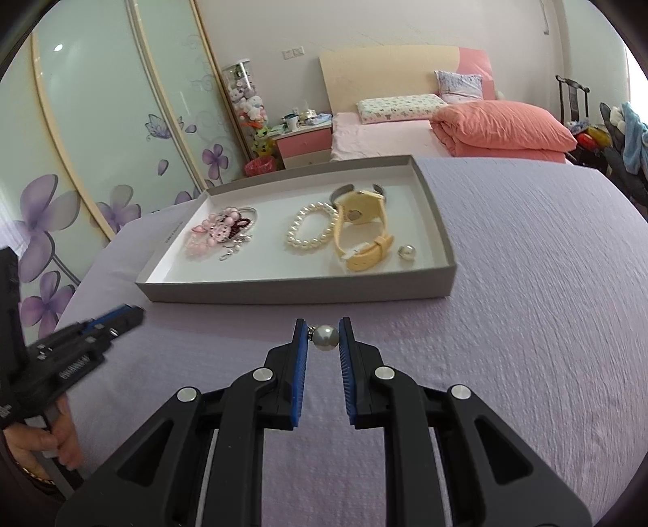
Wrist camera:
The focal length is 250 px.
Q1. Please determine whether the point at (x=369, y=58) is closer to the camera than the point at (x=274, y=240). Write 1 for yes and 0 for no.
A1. 0

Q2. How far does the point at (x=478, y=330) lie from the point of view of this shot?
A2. 0.15 metres.

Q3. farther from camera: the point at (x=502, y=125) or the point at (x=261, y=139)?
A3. The point at (x=261, y=139).

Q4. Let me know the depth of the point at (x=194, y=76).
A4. 1.31 metres.

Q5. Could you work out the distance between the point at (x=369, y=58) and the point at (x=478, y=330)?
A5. 2.12 metres.

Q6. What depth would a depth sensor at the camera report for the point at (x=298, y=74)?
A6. 1.64 metres.

